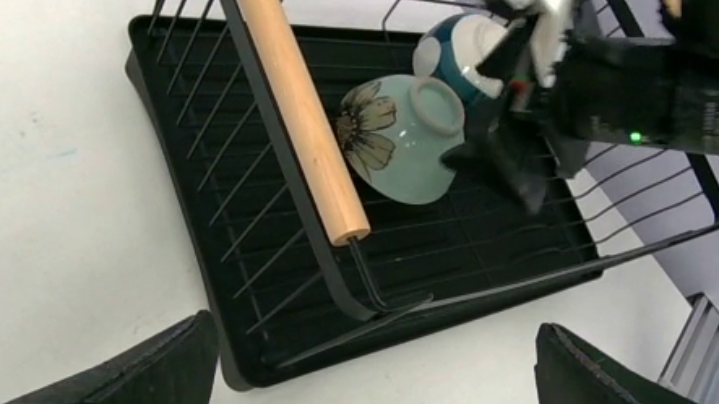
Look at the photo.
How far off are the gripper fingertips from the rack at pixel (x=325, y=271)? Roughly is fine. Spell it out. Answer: Seven inches.
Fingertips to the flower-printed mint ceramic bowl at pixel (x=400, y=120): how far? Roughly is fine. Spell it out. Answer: Fifteen inches.
